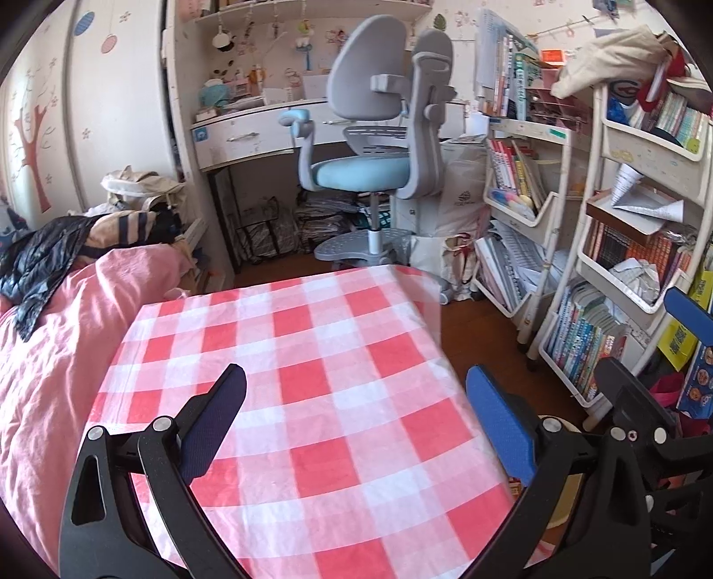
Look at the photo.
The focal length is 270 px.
Which of point (x=169, y=91) and point (x=211, y=285) is at the greater distance from the camera?
point (x=211, y=285)
How far are point (x=243, y=457) and point (x=259, y=102) from each other? Measure in meters.
1.178
Would you say point (x=164, y=201) sits under 0.38 metres away from the camera?
no
Out of point (x=274, y=75) and point (x=243, y=457), which one is the farther away?
point (x=274, y=75)
how about point (x=259, y=102), is it farther than 0.4 metres from the camera
yes
What distance is there between point (x=164, y=201) and point (x=274, y=75)? Measure in meters.
0.988
Along the viewing direction, how far away is point (x=531, y=177)? Measure in meters.
0.607
